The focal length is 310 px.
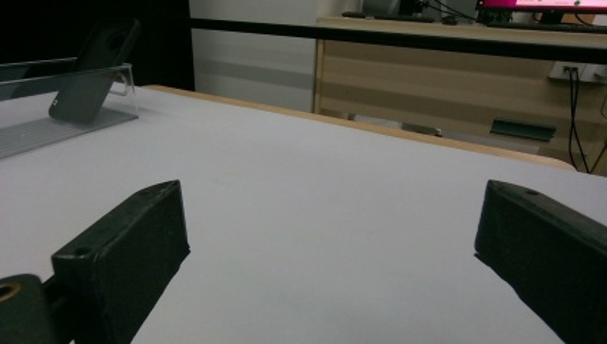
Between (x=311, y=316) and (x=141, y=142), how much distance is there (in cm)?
30.3

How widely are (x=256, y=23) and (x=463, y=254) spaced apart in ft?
3.978

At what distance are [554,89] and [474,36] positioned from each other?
355mm

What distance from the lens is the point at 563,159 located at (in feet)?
4.062

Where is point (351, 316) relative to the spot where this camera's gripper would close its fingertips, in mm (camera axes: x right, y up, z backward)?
(18, -74, -61)

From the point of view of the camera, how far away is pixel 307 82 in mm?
1537

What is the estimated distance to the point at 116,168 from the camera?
0.313 metres

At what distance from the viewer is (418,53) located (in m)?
1.305

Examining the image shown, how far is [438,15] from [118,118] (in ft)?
6.306

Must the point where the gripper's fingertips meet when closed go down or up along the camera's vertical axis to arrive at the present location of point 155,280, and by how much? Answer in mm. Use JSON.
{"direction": "down", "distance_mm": 20}

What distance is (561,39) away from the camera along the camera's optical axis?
3.555 feet

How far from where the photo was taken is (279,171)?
0.322 metres

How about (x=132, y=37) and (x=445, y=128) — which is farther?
(x=445, y=128)

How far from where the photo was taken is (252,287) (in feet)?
0.616

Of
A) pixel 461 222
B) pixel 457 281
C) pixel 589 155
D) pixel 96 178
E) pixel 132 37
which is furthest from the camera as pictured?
pixel 589 155

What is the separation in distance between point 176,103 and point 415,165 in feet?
1.293

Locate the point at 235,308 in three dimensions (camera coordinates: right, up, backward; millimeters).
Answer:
(-38, -77, -174)

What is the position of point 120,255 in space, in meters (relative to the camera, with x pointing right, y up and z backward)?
(-0.037, -0.017, -0.062)

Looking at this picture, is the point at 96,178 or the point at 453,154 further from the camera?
the point at 453,154

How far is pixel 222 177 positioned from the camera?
1.006 feet

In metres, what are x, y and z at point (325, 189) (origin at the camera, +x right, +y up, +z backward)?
(0.021, -0.017, -0.293)

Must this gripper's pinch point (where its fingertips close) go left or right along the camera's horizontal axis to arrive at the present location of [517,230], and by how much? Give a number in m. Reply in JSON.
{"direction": "right", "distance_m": 0.049}

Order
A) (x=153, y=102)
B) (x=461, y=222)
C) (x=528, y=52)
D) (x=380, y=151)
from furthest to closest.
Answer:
(x=528, y=52) → (x=153, y=102) → (x=380, y=151) → (x=461, y=222)

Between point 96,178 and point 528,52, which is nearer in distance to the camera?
point 96,178

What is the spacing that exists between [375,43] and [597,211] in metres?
0.914

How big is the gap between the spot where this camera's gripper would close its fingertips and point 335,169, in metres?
0.219

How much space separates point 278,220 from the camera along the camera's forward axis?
248mm
